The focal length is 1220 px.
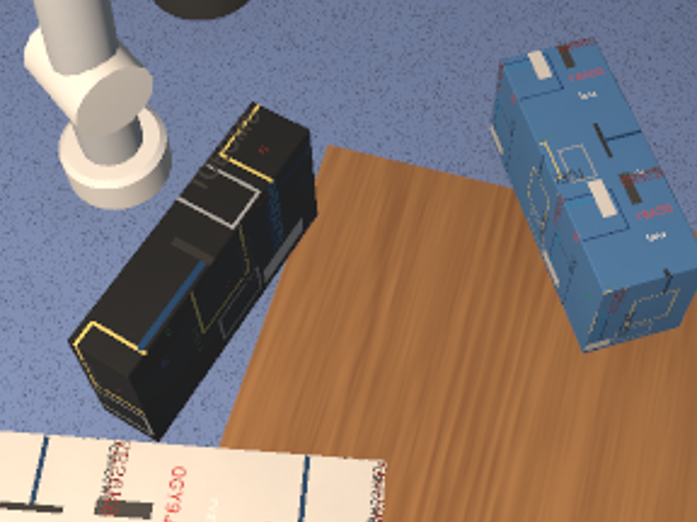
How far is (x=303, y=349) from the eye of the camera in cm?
76.5

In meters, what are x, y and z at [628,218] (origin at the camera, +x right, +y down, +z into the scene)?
(0.161, -0.025, 0.704)

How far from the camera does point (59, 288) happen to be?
0.79m

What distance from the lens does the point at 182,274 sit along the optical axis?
673 millimetres

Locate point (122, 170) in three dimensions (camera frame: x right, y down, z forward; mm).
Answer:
(-148, -59, 788)

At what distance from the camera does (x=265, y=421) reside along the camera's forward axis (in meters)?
0.74

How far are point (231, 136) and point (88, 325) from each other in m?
0.14

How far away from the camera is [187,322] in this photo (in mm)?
686

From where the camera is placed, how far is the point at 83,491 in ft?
2.35

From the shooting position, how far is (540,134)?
0.73m

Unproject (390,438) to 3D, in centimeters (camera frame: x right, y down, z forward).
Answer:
(2.5, 10.5, 73.7)

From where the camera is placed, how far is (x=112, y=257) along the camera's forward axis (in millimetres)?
799

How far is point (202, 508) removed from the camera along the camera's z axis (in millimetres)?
711
